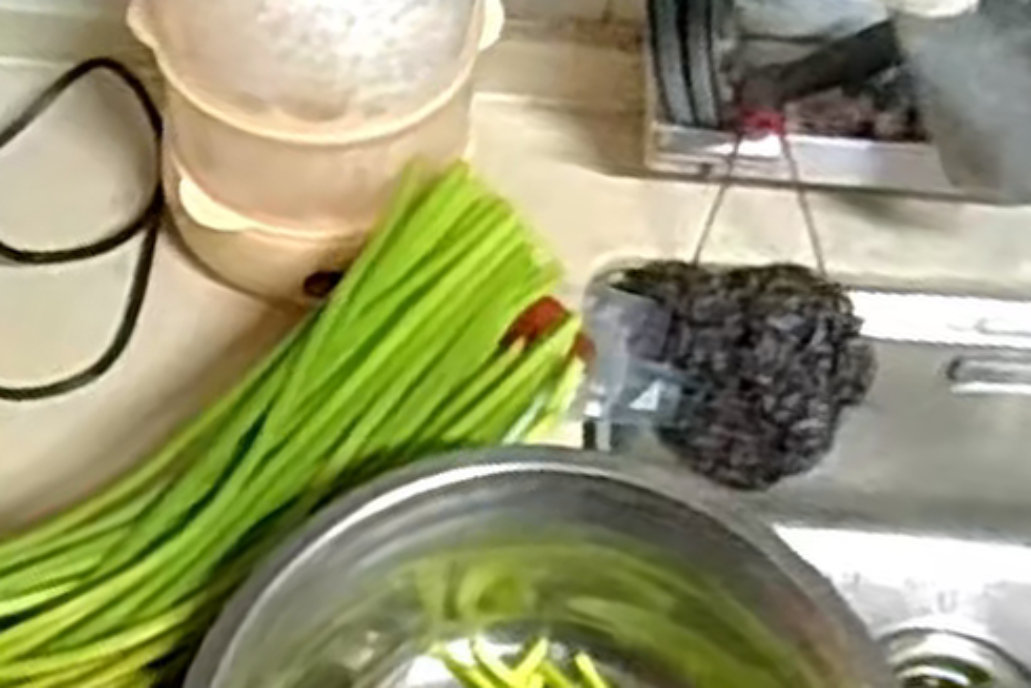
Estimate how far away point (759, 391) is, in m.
0.73
